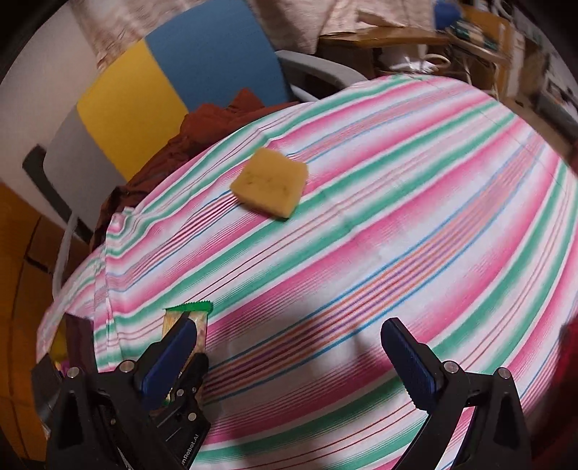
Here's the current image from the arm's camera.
(1) Camera-to-surface at <432, 88> range?
a. 172mm b. 376mm c. 555mm d. 254mm
Solution: d
(2) Nearer to camera: the surface at <323, 154>, or the surface at <321, 386>?
a. the surface at <323, 154> b. the surface at <321, 386>
Solution: b
(3) Tell me the depth offset from the surface at <170, 347> to the surface at <367, 200>.
a. 246mm b. 60mm c. 30mm d. 122mm
Solution: d
(4) What's the camera's distance to the surface at <354, 329>?
a. 156mm b. 336mm
Solution: a
(5) Depth estimate for the surface at <423, 136>, please.
a. 214mm b. 310mm
Solution: a
(6) Length of the straight line joining the surface at <354, 329> and the surface at <432, 88>?
a. 430mm b. 246mm
Solution: a
(7) dist the surface at <367, 200> to the surface at <170, 347>?
a. 382mm b. 743mm c. 197mm d. 1445mm
Solution: c
(8) Can you estimate how far the surface at <323, 154> is from the surface at <321, 386>?
a. 26mm b. 54mm c. 234mm d. 113mm
Solution: c
